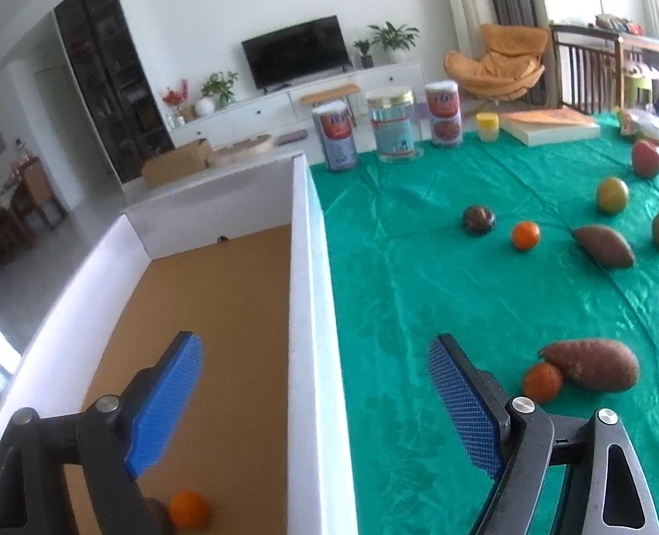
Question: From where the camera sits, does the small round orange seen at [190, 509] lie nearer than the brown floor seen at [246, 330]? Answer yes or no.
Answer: yes

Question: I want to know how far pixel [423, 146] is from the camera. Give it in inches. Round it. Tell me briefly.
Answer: From where the picture was taken, pixel [423, 146] is about 24 inches away.

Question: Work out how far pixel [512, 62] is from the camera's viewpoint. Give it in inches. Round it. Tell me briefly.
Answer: The distance from the camera to pixel [512, 62] is 65 inches.

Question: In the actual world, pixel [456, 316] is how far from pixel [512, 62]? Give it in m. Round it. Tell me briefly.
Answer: Measured point to point, pixel [456, 316] and pixel [512, 62] are 2.27 metres apart.

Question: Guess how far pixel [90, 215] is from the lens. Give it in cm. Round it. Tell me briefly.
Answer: Pixel [90, 215] sits 282 centimetres from the camera.

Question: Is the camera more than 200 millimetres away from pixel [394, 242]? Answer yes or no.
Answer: yes

